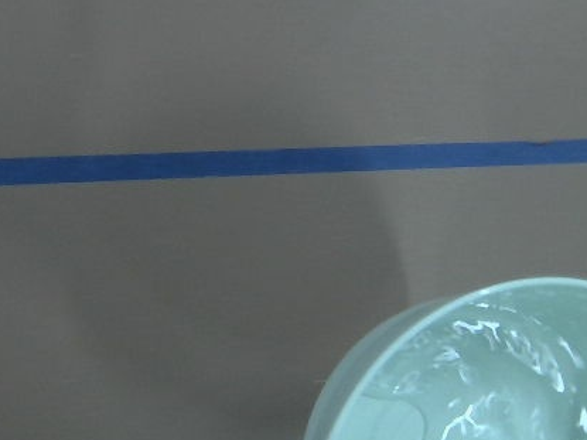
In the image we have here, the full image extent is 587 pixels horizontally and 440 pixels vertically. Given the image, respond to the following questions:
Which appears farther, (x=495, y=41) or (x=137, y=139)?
(x=495, y=41)

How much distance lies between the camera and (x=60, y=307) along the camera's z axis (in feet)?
0.81

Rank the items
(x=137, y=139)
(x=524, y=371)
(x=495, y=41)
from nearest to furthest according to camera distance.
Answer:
1. (x=524, y=371)
2. (x=137, y=139)
3. (x=495, y=41)

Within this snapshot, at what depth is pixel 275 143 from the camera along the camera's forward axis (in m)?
0.26

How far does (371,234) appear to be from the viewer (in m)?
0.27

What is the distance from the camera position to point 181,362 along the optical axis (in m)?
0.26

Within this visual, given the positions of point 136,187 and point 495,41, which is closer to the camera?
point 136,187

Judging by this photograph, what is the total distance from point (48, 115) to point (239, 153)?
73mm

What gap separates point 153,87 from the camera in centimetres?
24.7

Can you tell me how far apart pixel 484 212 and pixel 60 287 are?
0.564ft

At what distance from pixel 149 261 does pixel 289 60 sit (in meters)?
0.10

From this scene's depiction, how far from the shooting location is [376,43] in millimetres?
262

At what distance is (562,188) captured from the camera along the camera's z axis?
28.1 centimetres

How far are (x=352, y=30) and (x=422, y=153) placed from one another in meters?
0.06

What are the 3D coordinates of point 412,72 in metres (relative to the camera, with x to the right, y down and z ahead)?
(0.048, -0.060, 0.266)

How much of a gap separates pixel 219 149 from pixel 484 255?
0.386ft

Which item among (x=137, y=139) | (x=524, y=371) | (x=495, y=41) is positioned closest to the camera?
(x=524, y=371)

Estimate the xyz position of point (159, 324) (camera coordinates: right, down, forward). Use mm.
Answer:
(-52, 40, 254)

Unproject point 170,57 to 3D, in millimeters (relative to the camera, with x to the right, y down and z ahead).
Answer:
(-47, -62, 247)

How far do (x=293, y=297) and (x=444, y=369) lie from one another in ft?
0.21

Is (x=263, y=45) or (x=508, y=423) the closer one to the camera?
(x=508, y=423)

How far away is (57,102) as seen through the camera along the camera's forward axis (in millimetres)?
240

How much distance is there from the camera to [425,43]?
265 millimetres
